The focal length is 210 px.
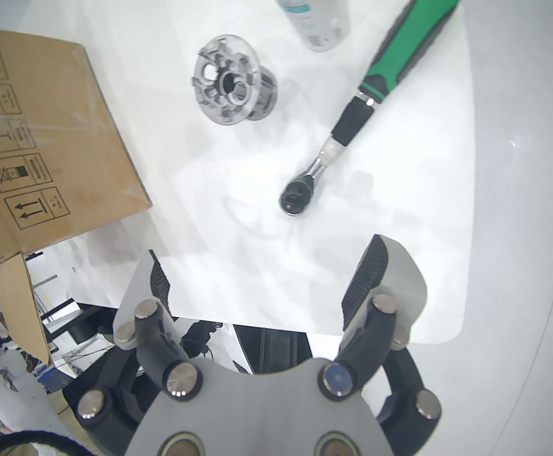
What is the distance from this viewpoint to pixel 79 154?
0.240 m

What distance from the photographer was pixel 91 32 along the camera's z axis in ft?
0.786

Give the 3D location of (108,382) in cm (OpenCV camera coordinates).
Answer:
(-5.5, 5.4, 7.0)

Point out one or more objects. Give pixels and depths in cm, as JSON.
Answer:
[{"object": "green-handled ratchet wrench", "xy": [360, 99], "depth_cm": 15.0}]

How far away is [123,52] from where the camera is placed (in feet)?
0.769

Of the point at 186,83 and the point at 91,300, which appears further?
the point at 91,300

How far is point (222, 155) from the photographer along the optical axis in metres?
0.237

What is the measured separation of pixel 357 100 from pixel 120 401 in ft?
0.688

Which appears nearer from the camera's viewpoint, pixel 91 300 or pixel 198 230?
pixel 198 230

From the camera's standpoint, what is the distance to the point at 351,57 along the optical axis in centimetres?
15.4

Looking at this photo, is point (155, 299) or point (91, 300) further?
point (91, 300)

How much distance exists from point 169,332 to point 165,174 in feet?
0.847

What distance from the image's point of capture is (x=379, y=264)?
8.7cm

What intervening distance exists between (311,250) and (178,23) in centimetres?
27.7

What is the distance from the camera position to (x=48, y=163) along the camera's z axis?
0.690 feet

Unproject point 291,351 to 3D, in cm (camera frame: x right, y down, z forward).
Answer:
(8.1, 41.8, 69.8)

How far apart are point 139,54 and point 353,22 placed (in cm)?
23.4

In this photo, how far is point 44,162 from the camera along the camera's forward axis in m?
0.208
